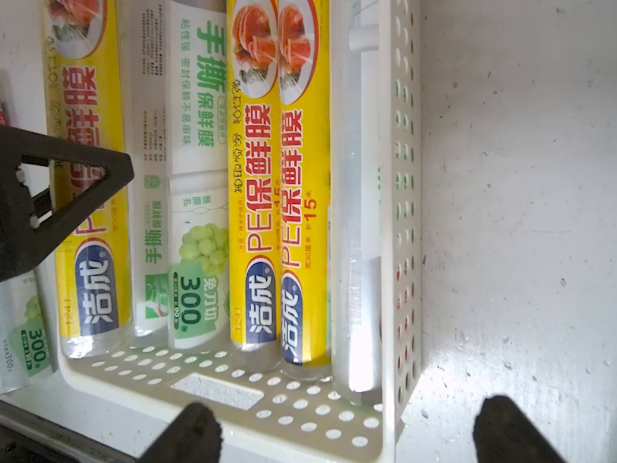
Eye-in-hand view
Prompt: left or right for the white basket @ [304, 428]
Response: left

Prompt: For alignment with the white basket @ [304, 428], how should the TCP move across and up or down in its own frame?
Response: left: 1.7 centimetres / down: 11.1 centimetres

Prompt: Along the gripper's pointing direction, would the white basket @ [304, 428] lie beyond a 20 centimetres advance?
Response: no

